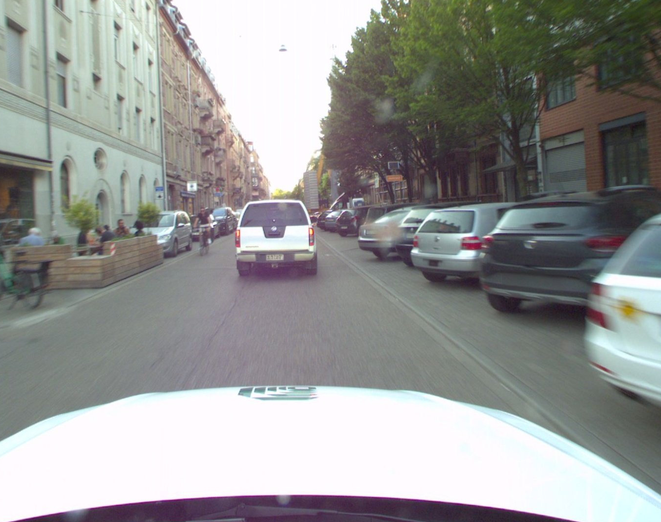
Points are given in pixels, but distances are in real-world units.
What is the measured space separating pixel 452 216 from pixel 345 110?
62.0 ft

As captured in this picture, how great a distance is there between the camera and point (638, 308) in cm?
327

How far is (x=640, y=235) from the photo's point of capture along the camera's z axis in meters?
3.47

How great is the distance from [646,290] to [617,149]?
18100 millimetres

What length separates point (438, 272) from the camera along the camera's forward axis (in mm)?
8793

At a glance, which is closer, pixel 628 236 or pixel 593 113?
pixel 628 236

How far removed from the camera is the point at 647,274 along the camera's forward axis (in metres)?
3.22

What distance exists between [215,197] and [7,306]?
45.9 m

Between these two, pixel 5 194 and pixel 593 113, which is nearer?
pixel 5 194

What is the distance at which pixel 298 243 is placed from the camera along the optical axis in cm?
1015

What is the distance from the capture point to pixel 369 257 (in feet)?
48.4

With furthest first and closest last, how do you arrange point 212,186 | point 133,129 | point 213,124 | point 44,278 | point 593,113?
point 213,124 > point 212,186 > point 133,129 > point 593,113 > point 44,278

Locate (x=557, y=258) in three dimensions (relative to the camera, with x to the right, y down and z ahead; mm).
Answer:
(2495, -63, 5765)

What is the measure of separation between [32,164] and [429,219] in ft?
38.5

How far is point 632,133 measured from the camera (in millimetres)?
17713

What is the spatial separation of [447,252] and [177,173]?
2734cm

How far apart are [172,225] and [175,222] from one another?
0.85 ft

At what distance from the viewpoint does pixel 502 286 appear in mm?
6308

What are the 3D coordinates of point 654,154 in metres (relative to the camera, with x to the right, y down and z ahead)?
(10.36, -3.53, 16.70)

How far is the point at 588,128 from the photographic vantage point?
64.8 feet

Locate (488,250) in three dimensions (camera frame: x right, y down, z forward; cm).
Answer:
(196, -16, 644)

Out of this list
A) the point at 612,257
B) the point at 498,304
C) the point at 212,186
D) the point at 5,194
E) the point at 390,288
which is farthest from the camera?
the point at 212,186

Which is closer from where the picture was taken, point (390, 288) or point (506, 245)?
point (506, 245)
